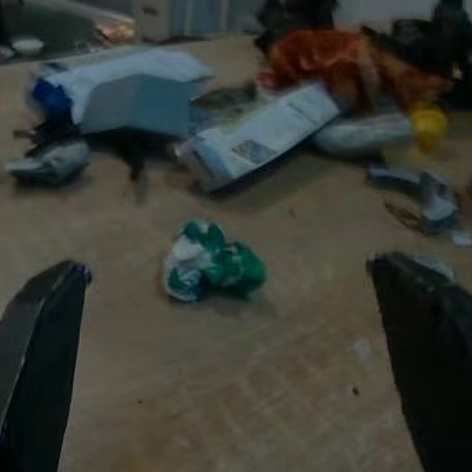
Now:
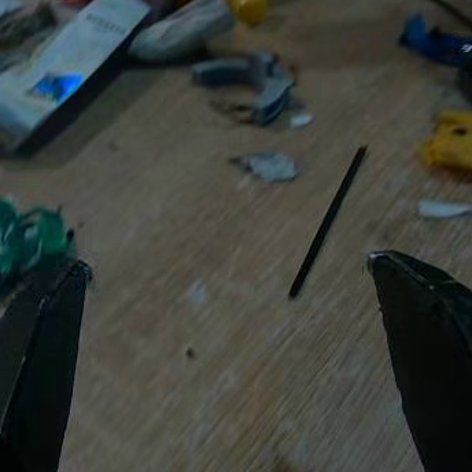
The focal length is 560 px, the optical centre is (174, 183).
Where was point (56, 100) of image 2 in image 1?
[256, 162]
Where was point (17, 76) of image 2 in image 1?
[224, 133]
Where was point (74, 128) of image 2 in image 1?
[259, 188]
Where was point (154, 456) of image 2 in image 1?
[325, 456]
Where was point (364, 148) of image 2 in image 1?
out of view
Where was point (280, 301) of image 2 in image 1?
hidden
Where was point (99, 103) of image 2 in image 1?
[280, 174]
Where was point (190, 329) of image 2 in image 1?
[356, 374]
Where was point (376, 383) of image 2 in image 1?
out of view
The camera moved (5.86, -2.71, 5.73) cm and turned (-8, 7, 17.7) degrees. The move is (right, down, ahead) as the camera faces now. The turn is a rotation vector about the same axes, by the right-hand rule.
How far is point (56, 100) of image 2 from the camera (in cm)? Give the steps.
Same point in image 1: (256, 162)
Lens distortion: small
With the camera's turn undone = (256, 162) rotated by (8, -7, -17.7) degrees = (166, 71)
Parallax in x = 166 − 56 = 110 px
Pixels from centre = 166 − 174 = -8 px
Depth = (focal length × move right − pixels from centre × move ahead) ÷ parallax = (560 × 5.86 − (-8) × 5.73) ÷ 110 = (3281.6 − (-45.84)) ÷ 110 = 3327.44 ÷ 110 = 30.2 cm
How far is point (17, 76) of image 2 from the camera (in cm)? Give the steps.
Same point in image 1: (224, 133)
Lens distortion: small
With the camera's turn undone = (224, 133) rotated by (8, -7, -17.7) degrees = (127, 51)
Parallax in x = 127 − 17 = 110 px
Pixels from centre = 127 − 174 = -47 px
Depth = (focal length × move right − pixels from centre × move ahead) ÷ parallax = (560 × 5.86 − (-47) × 5.73) ÷ 110 = (3281.6 − (-269.31)) ÷ 110 = 3550.91 ÷ 110 = 32.3 cm
